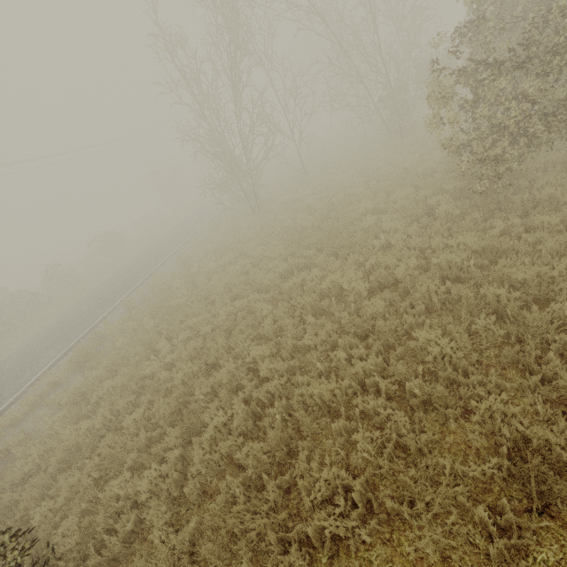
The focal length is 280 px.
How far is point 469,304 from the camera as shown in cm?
514

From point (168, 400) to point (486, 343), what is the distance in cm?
634

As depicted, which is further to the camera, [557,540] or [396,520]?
[396,520]

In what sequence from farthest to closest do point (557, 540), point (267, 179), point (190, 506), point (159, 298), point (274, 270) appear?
1. point (267, 179)
2. point (159, 298)
3. point (274, 270)
4. point (190, 506)
5. point (557, 540)

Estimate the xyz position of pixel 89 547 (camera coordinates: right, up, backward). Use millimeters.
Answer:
(-3191, -4340, -4652)

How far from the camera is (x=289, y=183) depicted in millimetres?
19844

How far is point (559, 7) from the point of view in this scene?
5355 millimetres

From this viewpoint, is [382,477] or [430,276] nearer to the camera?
[382,477]

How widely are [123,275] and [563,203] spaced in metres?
22.3

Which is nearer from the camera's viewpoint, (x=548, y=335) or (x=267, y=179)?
(x=548, y=335)

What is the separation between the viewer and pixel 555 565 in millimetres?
2656

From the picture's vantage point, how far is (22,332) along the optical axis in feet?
63.4

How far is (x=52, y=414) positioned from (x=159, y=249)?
15.0m

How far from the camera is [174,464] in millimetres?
5223

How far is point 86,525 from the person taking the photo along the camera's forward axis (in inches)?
175

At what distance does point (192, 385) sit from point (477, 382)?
585 cm

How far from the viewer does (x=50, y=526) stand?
533 centimetres

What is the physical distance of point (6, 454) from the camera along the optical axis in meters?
8.01

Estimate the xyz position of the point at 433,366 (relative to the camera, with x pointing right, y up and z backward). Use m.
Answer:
(2.50, -1.38, -4.72)

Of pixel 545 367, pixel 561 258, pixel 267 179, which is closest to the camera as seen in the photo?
pixel 545 367

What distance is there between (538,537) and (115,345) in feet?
37.5

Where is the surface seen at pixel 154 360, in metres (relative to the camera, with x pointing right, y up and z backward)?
(-4.00, -2.38, -8.79)

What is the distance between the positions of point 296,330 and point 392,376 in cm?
235
